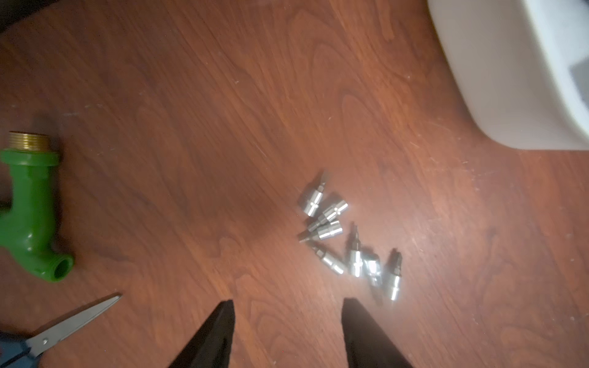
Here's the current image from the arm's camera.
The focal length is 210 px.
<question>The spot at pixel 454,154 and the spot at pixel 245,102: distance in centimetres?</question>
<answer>roughly 15.8 cm</answer>
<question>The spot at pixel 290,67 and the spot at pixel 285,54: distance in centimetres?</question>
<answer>roughly 0.9 cm</answer>
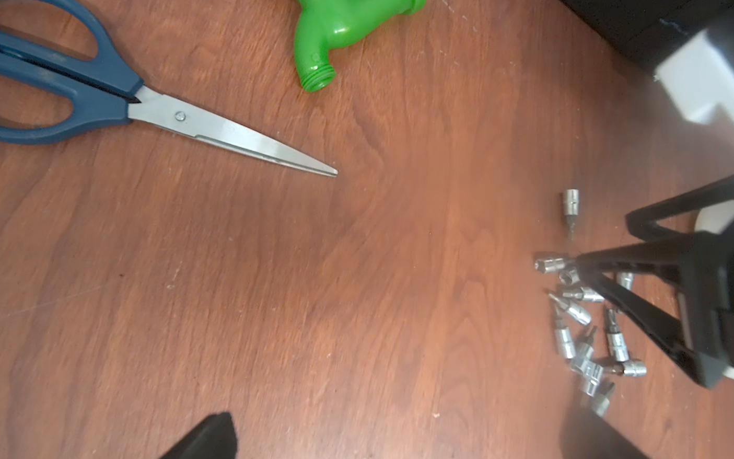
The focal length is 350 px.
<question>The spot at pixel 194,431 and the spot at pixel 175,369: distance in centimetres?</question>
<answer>roughly 9.7 cm</answer>
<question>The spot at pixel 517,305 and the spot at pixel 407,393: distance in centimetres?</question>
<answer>roughly 9.1 cm</answer>
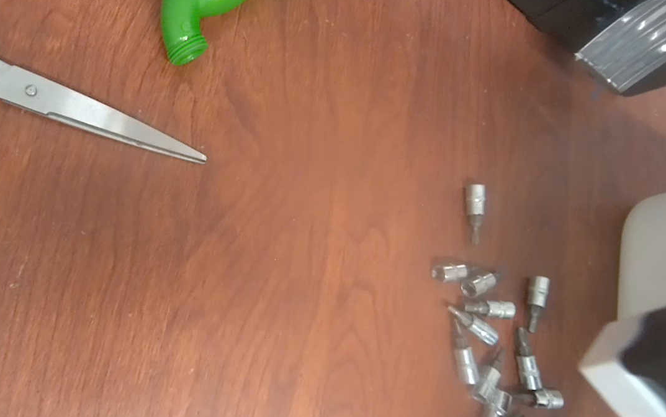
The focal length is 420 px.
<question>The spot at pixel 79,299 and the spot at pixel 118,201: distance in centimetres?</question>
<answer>roughly 4.2 cm</answer>
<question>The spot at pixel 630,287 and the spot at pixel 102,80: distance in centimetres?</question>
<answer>roughly 35.5 cm</answer>
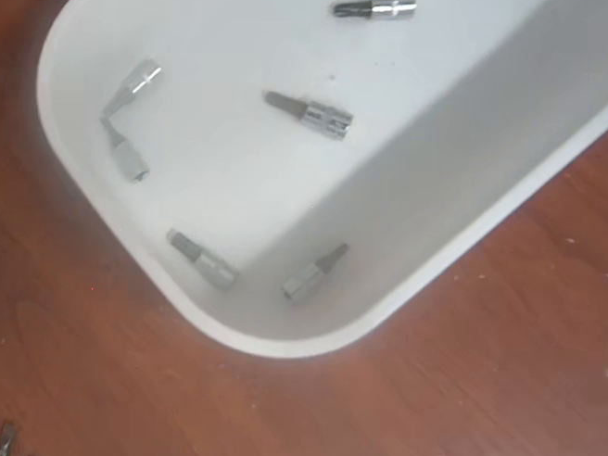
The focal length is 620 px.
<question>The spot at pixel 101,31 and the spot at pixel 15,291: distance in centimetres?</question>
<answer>roughly 12.3 cm</answer>
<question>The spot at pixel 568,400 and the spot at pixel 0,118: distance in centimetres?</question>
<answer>roughly 27.7 cm</answer>
